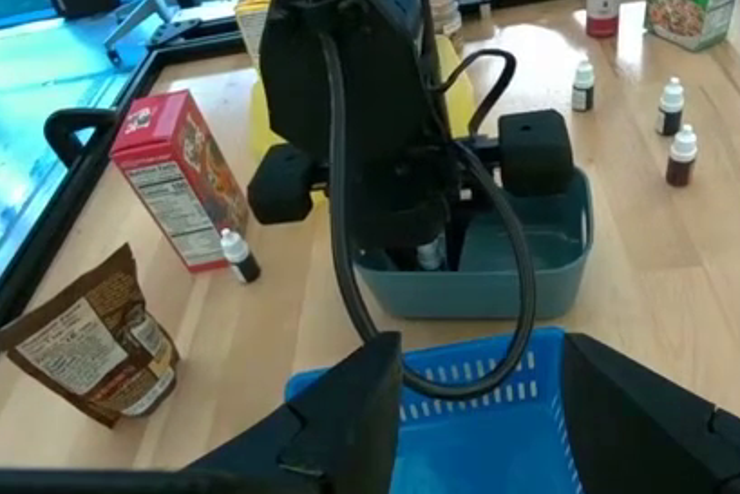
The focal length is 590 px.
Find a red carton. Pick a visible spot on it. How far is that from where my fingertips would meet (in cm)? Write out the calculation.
Where the fingertips would meet: pixel (479, 358), depth ≈ 11.0 cm
Red carton: pixel (169, 160), depth ≈ 39.5 cm
Forward = object depth - fingertip depth = 39.5 - 11.0 = 28.5 cm
Right of the fingertips ≈ -18.3 cm
Down from the fingertips ≈ -8.4 cm
Distance = √(forward² + right² + down²) = √(28.5² + (-18.3)² + (-8.4)²) = 34.9 cm
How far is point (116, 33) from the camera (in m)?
3.00
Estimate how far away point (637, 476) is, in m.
0.07
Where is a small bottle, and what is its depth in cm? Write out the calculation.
Position in the image: (236, 250)
Opposite edges: (225, 228), (252, 281)
Apparent size = √((252 - 225)² + (281 - 228)²) = 59 px
True size ≈ 4.7 cm
Depth = focal length × true size / apparent size = 590 × 4.7 / 59 = 47.0 cm
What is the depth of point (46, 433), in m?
0.39
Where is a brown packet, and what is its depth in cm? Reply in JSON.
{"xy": [87, 342], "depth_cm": 33.8}
